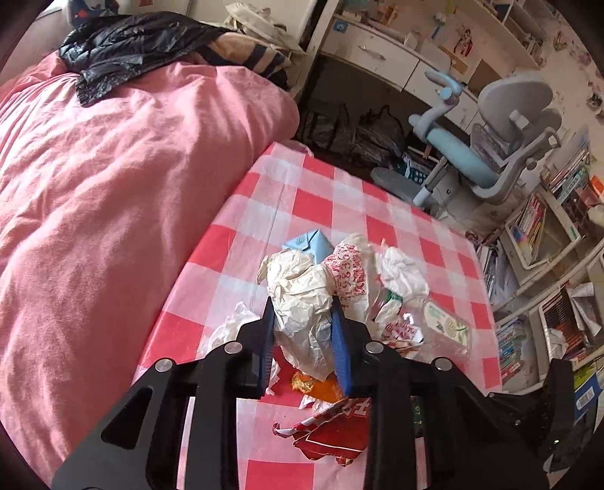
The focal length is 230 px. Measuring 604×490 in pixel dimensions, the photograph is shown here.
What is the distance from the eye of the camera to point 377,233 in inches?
13.23

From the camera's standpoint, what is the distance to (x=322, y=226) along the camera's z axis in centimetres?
30.3

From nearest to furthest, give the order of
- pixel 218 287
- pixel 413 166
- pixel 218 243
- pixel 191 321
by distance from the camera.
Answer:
1. pixel 191 321
2. pixel 218 287
3. pixel 218 243
4. pixel 413 166

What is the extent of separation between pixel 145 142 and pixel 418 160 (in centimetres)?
150.3

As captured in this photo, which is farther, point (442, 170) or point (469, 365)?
point (442, 170)

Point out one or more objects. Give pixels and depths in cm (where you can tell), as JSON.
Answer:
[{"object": "black jacket", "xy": [133, 44]}, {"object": "pink duvet", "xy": [95, 189]}, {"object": "crumpled cream paper ball", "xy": [298, 286], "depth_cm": 10.8}, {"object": "grey-blue desk chair", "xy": [491, 151]}]

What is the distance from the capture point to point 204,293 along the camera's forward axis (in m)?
0.197

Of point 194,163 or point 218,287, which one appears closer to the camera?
point 218,287

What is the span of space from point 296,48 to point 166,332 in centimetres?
94.5

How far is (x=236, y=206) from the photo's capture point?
0.269 metres

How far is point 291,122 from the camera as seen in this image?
48.3cm

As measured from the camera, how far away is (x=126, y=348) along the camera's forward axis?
0.134 meters

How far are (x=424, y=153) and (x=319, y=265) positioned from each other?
1567 mm

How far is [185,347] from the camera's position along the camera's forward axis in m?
0.162

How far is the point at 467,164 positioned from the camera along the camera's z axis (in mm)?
560

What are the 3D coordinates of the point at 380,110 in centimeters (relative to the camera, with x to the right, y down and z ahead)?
(52.2, -88.3, 127.7)

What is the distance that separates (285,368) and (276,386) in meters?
0.019

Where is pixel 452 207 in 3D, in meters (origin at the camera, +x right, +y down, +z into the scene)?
(0.743, -0.186, 0.951)
